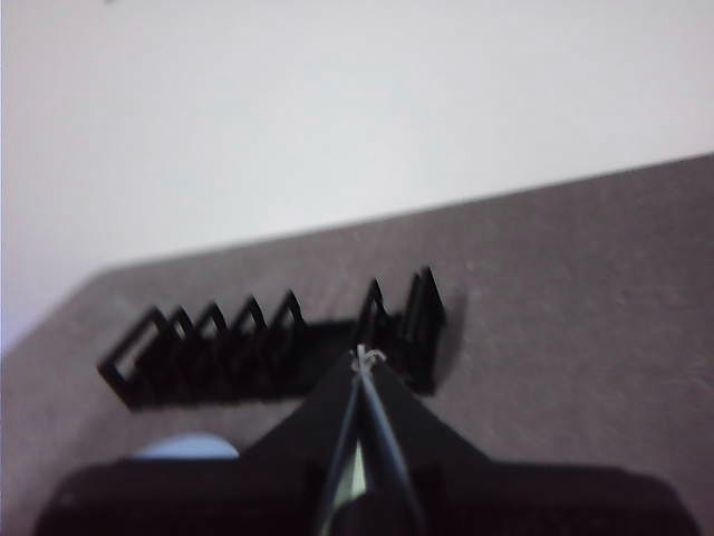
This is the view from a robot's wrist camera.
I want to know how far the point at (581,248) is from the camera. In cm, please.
61.5
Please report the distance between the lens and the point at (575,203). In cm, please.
70.1
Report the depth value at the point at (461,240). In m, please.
0.723
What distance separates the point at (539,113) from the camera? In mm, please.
712
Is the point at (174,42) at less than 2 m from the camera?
yes
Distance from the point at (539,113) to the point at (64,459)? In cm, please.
76.2
